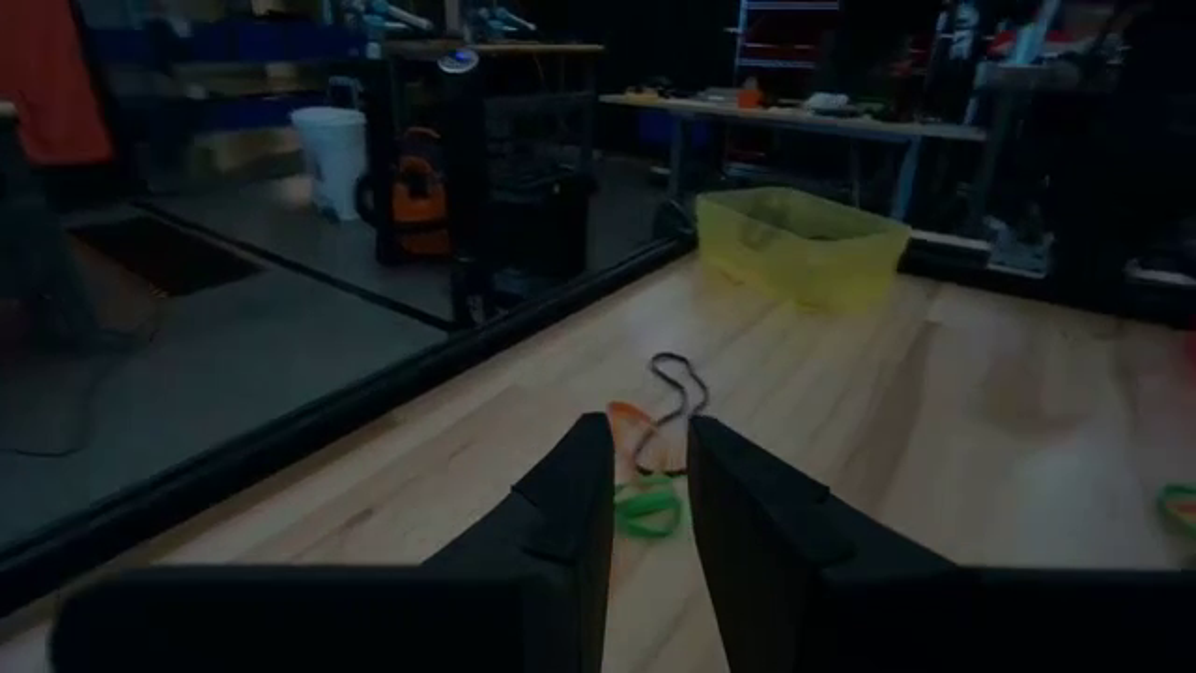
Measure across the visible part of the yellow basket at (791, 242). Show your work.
Real size ≈ 19.6 cm
Edges: (697, 216), (892, 277)
Size in pixels = sqrt((892 - 697)^2 + (277 - 216)^2) = 204 px
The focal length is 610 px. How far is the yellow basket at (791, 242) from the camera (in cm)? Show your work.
Depth = focal length * real size / size in pixels = 610 * 19.6 / 204 = 58.6 cm
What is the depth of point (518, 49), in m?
3.214
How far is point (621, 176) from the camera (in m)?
3.990
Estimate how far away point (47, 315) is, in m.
2.258
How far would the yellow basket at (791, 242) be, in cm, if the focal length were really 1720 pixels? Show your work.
Depth = focal length * real size / size in pixels = 1720 * 19.6 / 204 = 165.3 cm
